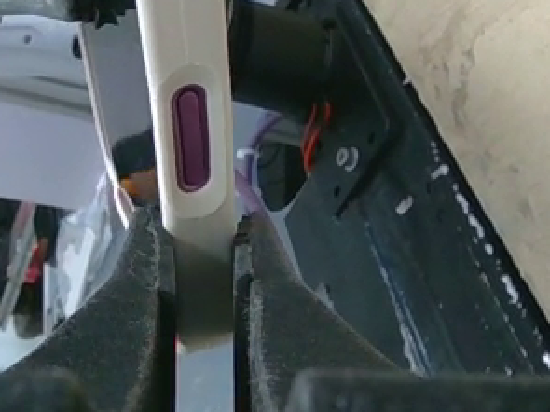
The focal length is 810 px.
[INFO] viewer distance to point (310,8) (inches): 21
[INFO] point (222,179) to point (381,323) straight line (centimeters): 31
